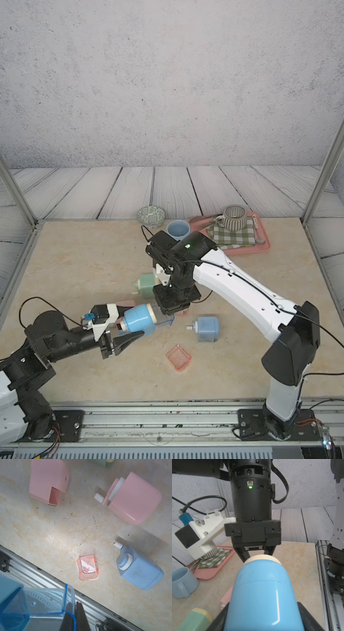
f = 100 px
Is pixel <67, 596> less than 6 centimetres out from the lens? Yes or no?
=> no
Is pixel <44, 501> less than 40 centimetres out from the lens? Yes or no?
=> yes
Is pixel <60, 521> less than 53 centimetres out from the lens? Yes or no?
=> yes
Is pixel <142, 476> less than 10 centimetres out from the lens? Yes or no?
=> no
